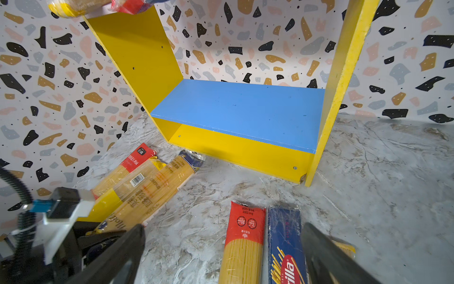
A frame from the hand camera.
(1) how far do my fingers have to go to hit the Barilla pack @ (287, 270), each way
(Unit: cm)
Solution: right 11.8cm, then down 23.9cm, then forward 9.5cm
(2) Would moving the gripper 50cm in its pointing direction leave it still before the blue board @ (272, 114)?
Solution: no
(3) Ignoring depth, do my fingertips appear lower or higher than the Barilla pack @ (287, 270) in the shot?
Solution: higher
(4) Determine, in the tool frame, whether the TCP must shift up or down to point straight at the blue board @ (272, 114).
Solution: down
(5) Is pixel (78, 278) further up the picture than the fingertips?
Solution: no
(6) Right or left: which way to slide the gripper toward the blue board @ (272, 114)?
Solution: right
